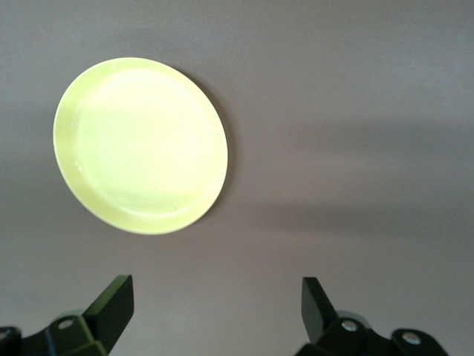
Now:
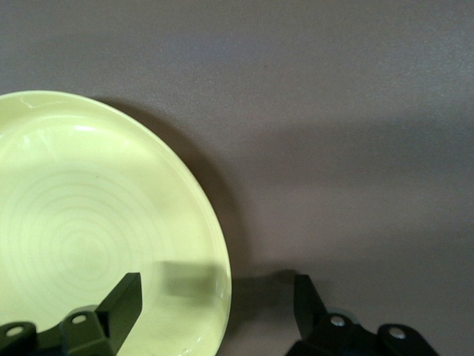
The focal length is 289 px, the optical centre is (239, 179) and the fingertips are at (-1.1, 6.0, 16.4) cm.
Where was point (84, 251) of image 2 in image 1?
[145, 148]
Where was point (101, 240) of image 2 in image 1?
[157, 141]
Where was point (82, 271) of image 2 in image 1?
[143, 158]
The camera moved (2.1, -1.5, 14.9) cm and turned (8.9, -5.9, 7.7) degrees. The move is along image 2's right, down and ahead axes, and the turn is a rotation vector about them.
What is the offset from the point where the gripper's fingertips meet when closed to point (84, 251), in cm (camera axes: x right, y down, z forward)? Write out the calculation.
Match in image 1: (145, 148)
Lens distortion: small
Without the rotation = (145, 148) rotated by (-8.9, 5.9, -7.7) degrees = (177, 204)
Shift in x = 177 - 84 = 93 px
Pixels from centre = 177 - 239 = -62 px
Depth = (focal length × move right - pixels from centre × move ahead) / shift = (289 × 2.1 - (-62) × 14.9) / 93 = (606.9 - (-923.8)) / 93 = 1530.7 / 93 = 16.5 cm
Right of the camera ≈ -9.0 cm
Down from the camera ≈ 4.2 cm
Offset = (right, down, depth) - fingertips = (-9.0, 4.2, 16.5) - (-1.1, 6.0, 16.4) = (-7.9, -1.8, 0.1) cm
If I closed now, would that point be between the fingertips? no
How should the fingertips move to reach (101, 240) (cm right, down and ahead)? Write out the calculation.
Match in image 1: (157, 141)
Lens distortion: small
Without the rotation = (157, 141) rotated by (-8.9, 5.9, -7.7) degrees = (187, 195)
Shift in x = 187 - 101 = 86 px
Pixels from centre = 187 - 239 = -52 px
Depth = (focal length × move right - pixels from centre × move ahead) / shift = (289 × 2.1 - (-52) × 14.9) / 86 = (606.9 - (-774.8)) / 86 = 1381.7 / 86 = 16.1 cm
Right of the camera = (x - centre x) × depth / focal length = (101 - 239) × 16.1 / 289 = -7.7 cm
Down from the camera = (y - centre y) × depth / focal length = (240 - 179) × 16.1 / 289 = 3.4 cm
Offset = (right, down, depth) - fingertips = (-7.7, 3.4, 16.1) - (-1.1, 6.0, 16.4) = (-6.6, -2.6, -0.3) cm
If I closed now, would that point be between the fingertips? no
